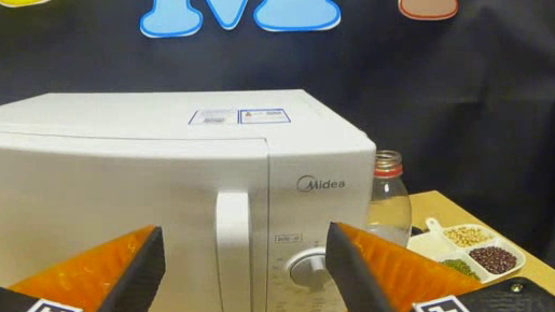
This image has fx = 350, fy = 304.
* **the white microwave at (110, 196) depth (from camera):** 8 in
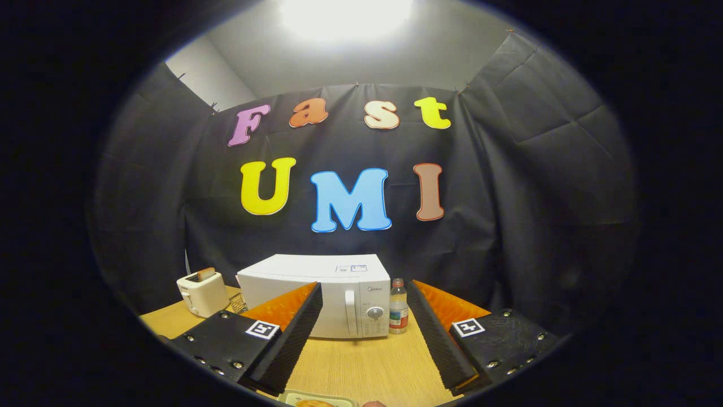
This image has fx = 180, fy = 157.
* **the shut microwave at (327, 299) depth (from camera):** 15 in
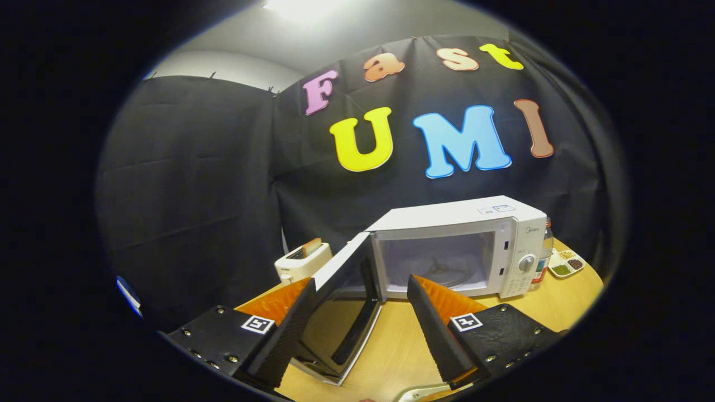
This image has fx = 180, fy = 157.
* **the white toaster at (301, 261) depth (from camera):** 18 in
